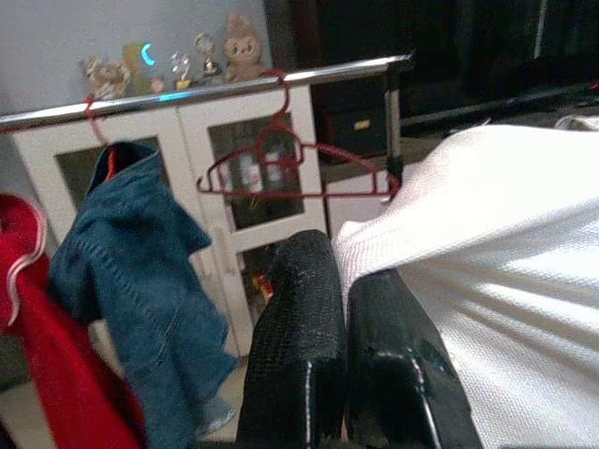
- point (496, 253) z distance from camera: 3.7 in
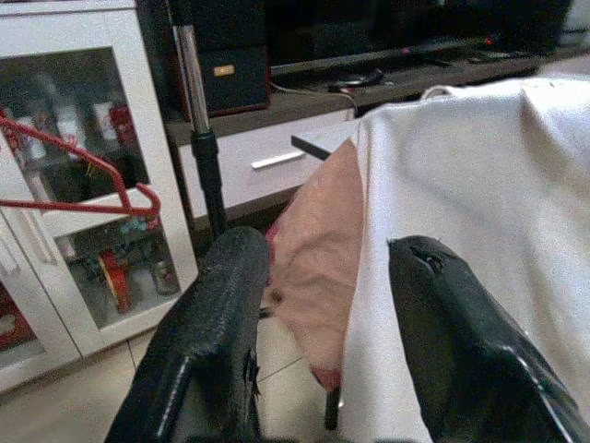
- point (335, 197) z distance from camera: 10.8 in
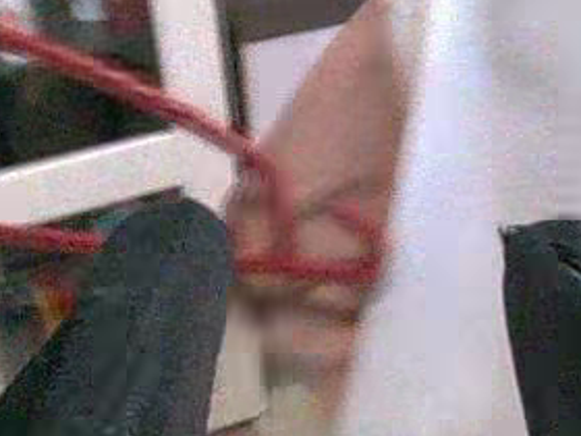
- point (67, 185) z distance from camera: 32.8 in
